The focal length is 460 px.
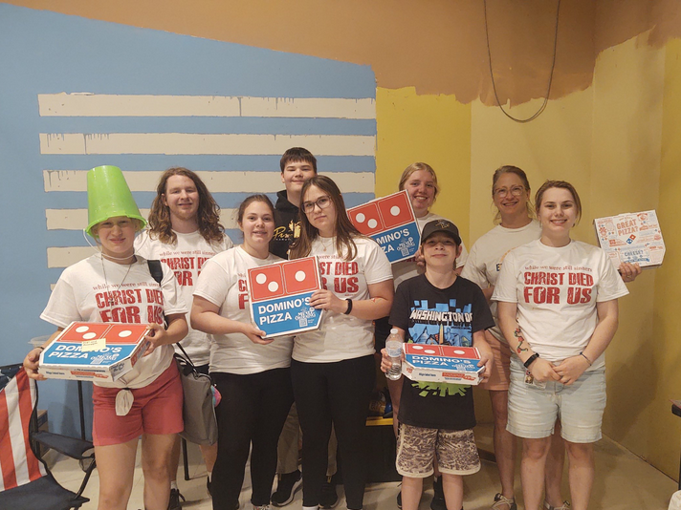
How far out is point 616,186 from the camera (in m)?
3.22

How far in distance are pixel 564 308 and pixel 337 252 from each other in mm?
1074

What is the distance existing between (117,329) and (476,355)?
1.45 m

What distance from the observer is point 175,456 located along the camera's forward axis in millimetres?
2668

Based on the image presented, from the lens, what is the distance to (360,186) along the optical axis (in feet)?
11.3

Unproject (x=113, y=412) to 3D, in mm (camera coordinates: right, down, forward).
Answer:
(-903, 628, 1902)

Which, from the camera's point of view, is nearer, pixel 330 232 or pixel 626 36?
pixel 330 232

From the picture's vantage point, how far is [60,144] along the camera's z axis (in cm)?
331

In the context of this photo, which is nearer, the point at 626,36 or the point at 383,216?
the point at 383,216

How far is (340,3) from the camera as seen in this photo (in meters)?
3.31

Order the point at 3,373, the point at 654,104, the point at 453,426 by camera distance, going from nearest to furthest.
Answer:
the point at 453,426 → the point at 3,373 → the point at 654,104

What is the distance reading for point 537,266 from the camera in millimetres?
2104

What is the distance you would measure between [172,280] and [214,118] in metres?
1.69

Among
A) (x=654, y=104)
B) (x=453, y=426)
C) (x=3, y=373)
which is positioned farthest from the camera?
(x=654, y=104)

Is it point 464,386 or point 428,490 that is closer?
point 464,386

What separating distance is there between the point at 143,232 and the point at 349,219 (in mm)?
1106

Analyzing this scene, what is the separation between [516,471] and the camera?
9.29 feet

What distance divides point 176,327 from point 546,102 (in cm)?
305

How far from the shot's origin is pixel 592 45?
341 centimetres

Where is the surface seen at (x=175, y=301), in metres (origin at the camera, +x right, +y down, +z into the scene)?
(-0.71, 0.20, 2.04)

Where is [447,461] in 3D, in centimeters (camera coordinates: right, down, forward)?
(49, 94, 208)

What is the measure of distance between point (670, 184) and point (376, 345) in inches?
81.9

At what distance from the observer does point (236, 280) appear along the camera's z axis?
6.97 ft
